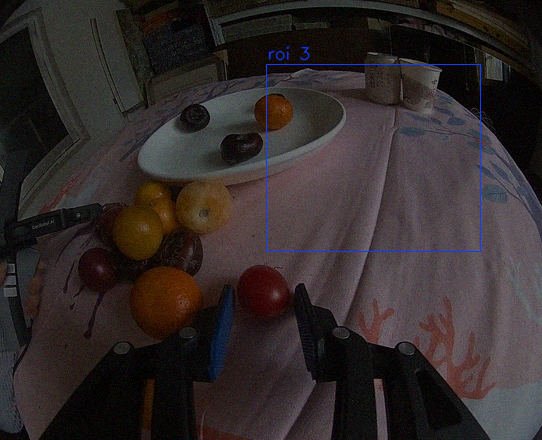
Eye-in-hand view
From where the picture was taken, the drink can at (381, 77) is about 27.5 centimeters away.
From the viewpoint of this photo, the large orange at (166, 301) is 10.0 centimeters away.
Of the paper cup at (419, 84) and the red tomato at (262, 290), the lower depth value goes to the red tomato.
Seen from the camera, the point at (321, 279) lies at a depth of 13.0 centimeters.
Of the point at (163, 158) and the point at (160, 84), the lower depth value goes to the point at (163, 158).
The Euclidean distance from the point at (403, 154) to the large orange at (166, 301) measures 24.3 centimeters.
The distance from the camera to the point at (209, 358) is 6.3 centimeters.
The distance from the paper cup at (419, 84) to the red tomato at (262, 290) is 36.2 centimeters.
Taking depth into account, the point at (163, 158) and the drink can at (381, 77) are 35.0 centimeters apart.
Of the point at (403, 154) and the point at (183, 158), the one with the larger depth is the point at (183, 158).
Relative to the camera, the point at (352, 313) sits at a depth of 11.1 centimeters.
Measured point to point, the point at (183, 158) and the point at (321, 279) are 22.0 centimeters apart.
